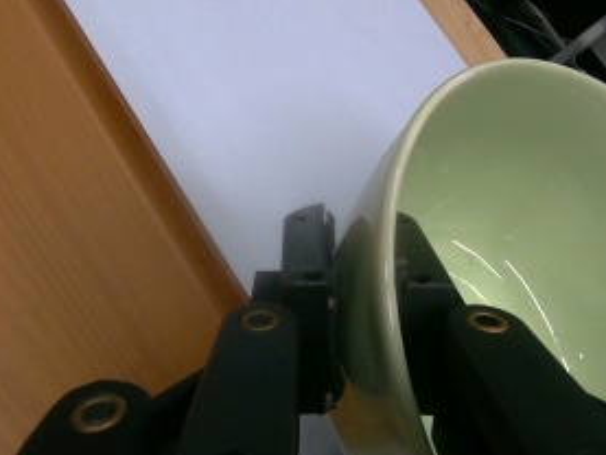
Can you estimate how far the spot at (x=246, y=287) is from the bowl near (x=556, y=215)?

12.1 cm

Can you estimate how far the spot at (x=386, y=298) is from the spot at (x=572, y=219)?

13.7 cm

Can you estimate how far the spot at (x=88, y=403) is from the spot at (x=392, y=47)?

27.7 cm

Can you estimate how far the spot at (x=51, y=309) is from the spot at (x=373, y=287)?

11.0 cm

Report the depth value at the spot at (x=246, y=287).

17.9 cm

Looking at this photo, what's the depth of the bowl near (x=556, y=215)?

18.2 cm

